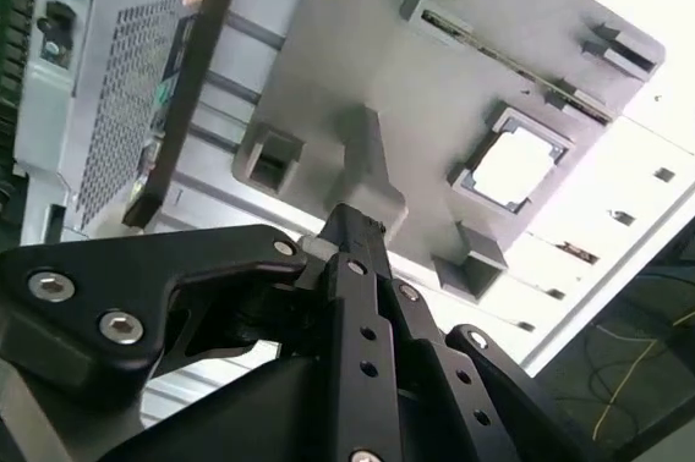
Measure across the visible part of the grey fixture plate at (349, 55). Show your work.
Actual size ≈ 21.6 cm
Edges: (290, 29), (579, 160)
Apparent size = √((579 − 290)² + (160 − 29)²) = 317 px
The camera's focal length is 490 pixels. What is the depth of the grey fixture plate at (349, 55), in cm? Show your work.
Depth = focal length × actual size ÷ apparent size = 490 × 21.6 ÷ 317 = 33.4 cm
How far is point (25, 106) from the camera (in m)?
0.168
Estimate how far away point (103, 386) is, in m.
0.068
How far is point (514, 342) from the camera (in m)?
0.436
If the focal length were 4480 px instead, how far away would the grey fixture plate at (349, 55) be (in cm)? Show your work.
Depth = focal length × actual size ÷ apparent size = 4480 × 21.6 ÷ 317 = 305.3 cm
